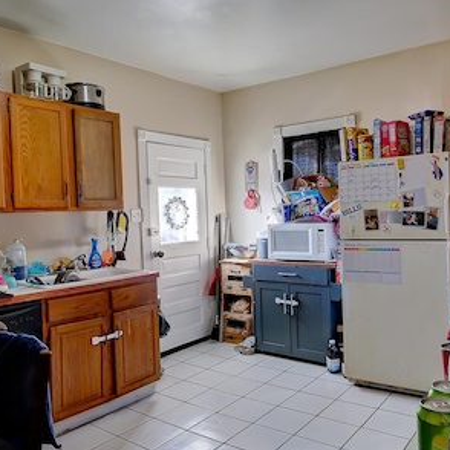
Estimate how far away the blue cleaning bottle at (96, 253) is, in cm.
355.4
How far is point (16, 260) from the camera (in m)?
3.01
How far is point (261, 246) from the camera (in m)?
4.30
